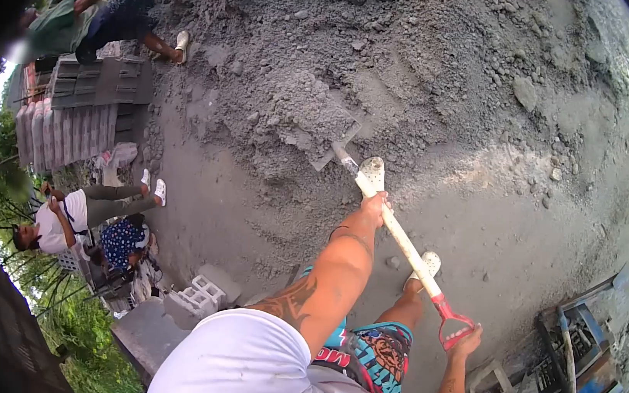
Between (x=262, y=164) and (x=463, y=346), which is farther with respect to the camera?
(x=262, y=164)

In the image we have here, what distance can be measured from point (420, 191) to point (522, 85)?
28.75 inches

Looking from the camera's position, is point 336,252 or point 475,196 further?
point 475,196

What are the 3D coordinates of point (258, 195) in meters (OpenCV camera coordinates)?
(-0.346, -0.008, 1.449)

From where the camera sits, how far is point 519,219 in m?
0.890

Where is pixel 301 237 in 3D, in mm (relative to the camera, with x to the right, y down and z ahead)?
(-76, 231, 1322)

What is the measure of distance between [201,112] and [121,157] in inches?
53.43

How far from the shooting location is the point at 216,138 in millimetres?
1471

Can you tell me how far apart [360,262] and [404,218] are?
855mm

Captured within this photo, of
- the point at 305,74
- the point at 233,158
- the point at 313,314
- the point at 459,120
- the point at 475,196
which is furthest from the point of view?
the point at 233,158

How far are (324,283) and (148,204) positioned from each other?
202.9 centimetres

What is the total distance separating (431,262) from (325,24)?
4.085ft

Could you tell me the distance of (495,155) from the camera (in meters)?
0.906

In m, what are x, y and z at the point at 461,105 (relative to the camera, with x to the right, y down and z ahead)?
(0.579, -0.380, 0.775)

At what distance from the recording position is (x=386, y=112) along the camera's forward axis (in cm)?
89.0

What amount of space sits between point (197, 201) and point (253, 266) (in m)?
0.710

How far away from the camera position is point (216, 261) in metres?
1.853

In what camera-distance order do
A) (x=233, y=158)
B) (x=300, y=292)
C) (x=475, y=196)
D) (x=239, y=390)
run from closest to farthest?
(x=239, y=390) < (x=300, y=292) < (x=475, y=196) < (x=233, y=158)

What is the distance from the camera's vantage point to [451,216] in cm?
105.7

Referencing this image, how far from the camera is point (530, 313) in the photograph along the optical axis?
3.072 ft

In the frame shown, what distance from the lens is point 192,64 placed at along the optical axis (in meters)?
1.327

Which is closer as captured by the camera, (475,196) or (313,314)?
(313,314)

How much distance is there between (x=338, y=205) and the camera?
1.222 m
